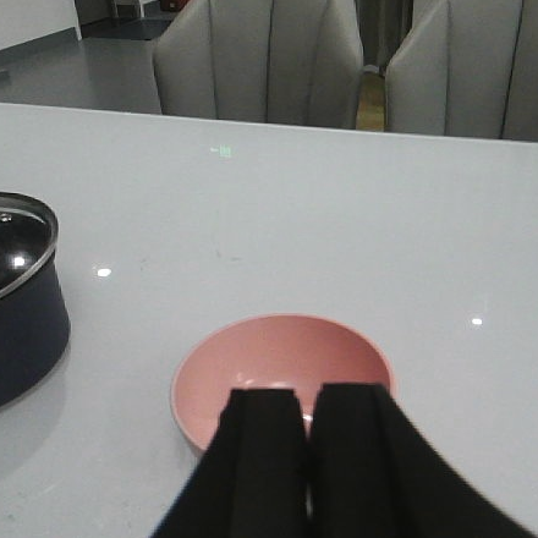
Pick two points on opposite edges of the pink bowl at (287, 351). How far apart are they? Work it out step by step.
Physical size ≈ 13.3 cm
Opposite edges: (172, 396), (378, 350)
Apparent size = √((378 - 172)² + (396 - 350)²) = 211 px
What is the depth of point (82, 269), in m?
0.59
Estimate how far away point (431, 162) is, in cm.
80.1
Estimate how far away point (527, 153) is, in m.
0.81
